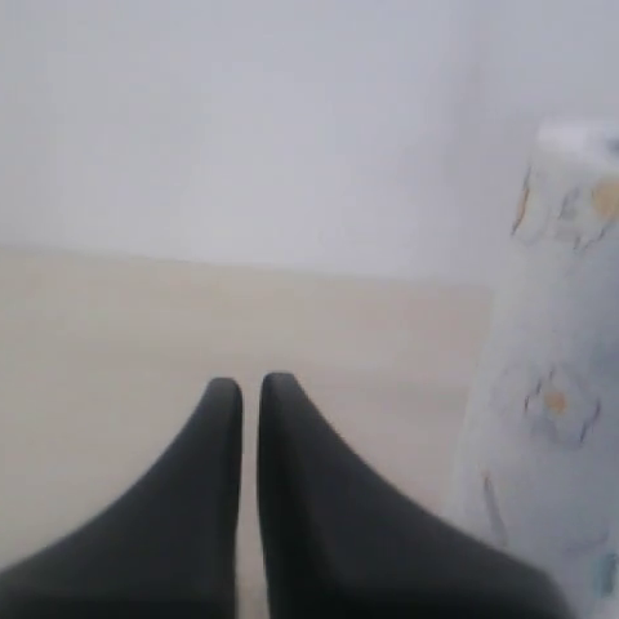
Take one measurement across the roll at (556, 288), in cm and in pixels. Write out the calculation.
Actual size ≈ 16.2 cm
Edge pixels: (556, 125), (556, 579)
Size in the image = 579 - 125 = 454 px
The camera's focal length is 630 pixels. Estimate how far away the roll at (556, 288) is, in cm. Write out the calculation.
Distance = focal length · actual size / size in the image = 630 · 16.2 / 454 = 22.5 cm
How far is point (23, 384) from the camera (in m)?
0.498
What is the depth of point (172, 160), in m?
0.657
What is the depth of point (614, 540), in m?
0.218
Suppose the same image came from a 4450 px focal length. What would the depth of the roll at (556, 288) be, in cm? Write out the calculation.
Distance = focal length · actual size / size in the image = 4450 · 16.2 / 454 = 158.8 cm
